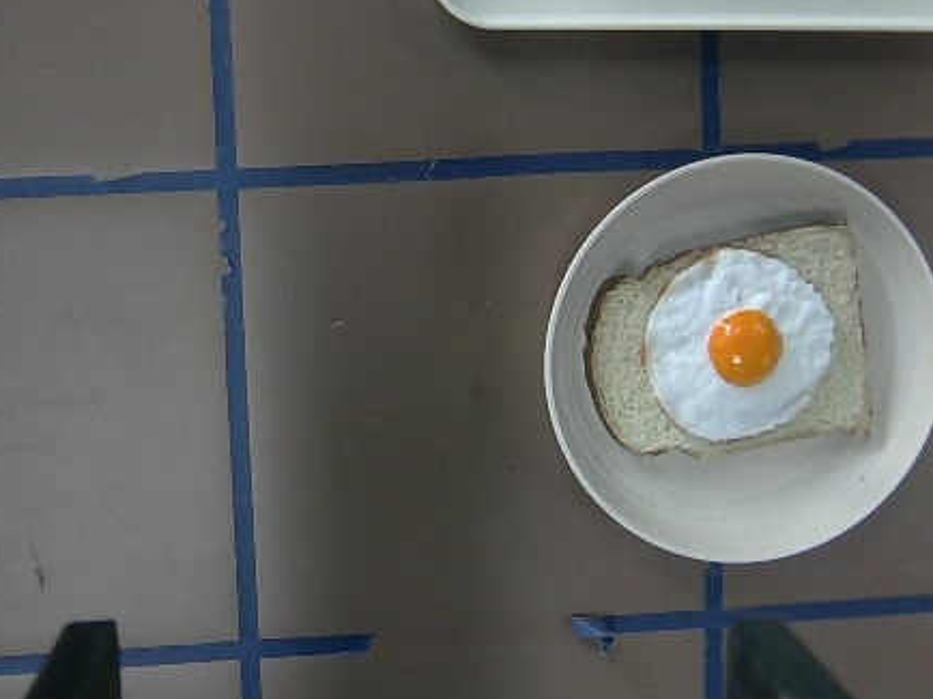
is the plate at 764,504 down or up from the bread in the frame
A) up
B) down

B

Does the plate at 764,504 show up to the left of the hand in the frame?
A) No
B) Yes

A

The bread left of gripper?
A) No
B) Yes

A

